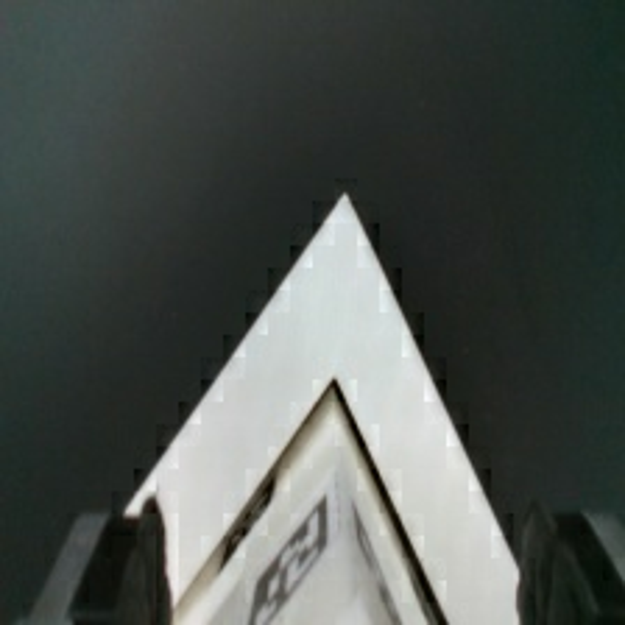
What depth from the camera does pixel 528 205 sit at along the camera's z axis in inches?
5.79

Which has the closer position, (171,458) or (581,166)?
(171,458)

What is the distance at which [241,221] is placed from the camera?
0.487 ft

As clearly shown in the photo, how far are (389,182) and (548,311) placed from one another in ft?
0.192

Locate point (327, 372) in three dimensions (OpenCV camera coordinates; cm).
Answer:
(0.3, 1.0, 12.1)

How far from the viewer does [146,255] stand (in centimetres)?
14.9

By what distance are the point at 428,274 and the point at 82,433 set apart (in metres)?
0.121

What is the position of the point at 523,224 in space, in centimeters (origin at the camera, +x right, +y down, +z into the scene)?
(6.9, -1.6, 14.7)

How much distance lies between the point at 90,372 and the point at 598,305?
0.171m

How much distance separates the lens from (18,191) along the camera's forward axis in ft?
0.488

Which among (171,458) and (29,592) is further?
(29,592)

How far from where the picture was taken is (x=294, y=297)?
0.395ft

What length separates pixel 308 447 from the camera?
12.3 centimetres

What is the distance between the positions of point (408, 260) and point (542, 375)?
0.050 meters

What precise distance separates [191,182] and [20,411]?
7.3 centimetres

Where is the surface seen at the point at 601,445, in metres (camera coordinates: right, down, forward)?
(0.096, 0.026, 0.149)

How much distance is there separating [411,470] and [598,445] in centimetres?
7.5

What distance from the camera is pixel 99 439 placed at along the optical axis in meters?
0.151

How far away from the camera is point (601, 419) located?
0.149 metres

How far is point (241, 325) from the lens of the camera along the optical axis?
0.149 meters

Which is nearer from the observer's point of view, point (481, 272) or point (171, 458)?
point (171, 458)
